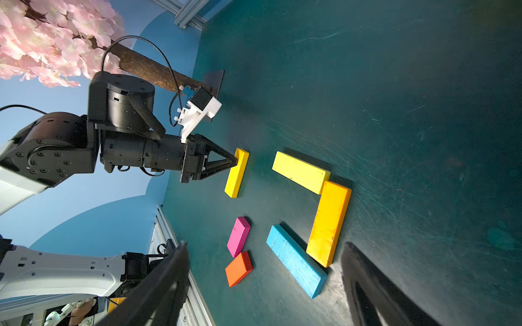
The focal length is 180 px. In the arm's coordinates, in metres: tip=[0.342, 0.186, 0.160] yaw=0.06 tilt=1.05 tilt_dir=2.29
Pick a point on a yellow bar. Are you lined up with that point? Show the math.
Yellow bar: at (336, 195)
Going straight down, the gripper lands at: (365, 239)
Error right in the image ≈ -0.019 m
Error up in the image ≈ 0.044 m
Image right, in the arm's axes = (cos(yaw), sin(yaw)) = (cos(0.06), sin(0.06)) = (0.998, 0.060)
Image up, in the arm's axes = (-sin(yaw), cos(yaw)) = (-0.060, 0.998)
Move = error right × image right + error up × image up = -0.019 × (0.998, 0.060) + 0.044 × (-0.060, 0.998) = (-0.022, 0.043) m
New position = tip + move = (0.342, 0.186) + (-0.022, 0.043) = (0.320, 0.229) m
Length of the move = √((-0.022)² + 0.043²) = 0.048 m
Lined up (within 0.02 m)? 0.048 ≥ 0.02, so no
